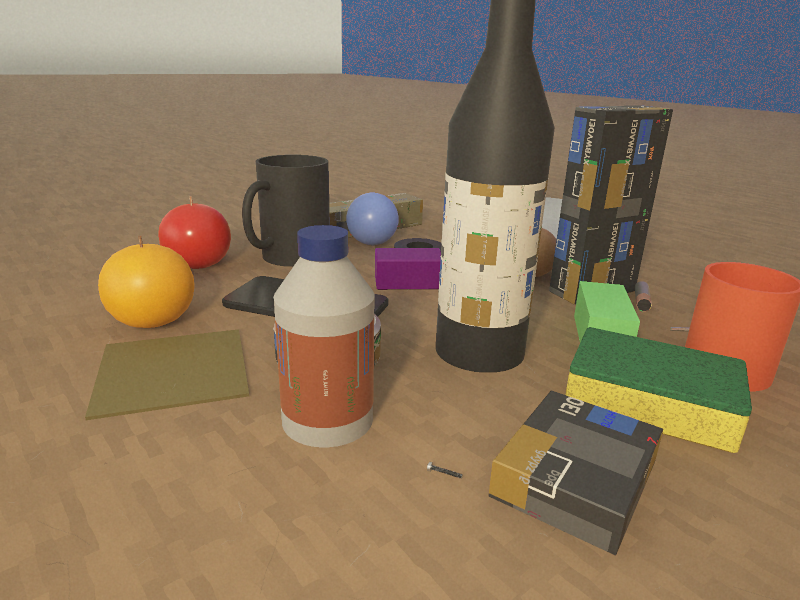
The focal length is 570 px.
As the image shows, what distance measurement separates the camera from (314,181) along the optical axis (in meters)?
0.634

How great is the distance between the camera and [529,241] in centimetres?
42.1

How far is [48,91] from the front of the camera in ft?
8.983

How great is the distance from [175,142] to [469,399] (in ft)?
4.261

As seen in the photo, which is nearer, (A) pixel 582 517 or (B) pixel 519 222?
(A) pixel 582 517

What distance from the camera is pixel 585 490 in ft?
0.977

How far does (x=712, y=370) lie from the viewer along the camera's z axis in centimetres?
40.0

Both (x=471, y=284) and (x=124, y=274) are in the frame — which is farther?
(x=124, y=274)

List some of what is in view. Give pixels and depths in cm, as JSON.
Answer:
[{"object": "block", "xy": [605, 309], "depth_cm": 48.6}, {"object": "sponge", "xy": [664, 386], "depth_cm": 37.8}]

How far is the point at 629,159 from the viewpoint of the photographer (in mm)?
544

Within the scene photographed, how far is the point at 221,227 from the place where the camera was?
2.058 ft

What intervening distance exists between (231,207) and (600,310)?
2.022ft

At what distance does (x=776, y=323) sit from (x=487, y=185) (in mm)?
236

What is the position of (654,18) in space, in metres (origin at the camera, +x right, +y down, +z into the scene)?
(1.418, -1.569, 3.188)

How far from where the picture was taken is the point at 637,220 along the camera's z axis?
1.906ft

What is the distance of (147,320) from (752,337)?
0.479 meters

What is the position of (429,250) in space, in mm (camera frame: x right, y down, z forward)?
(32, -54, 624)

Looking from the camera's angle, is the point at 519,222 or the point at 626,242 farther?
the point at 626,242
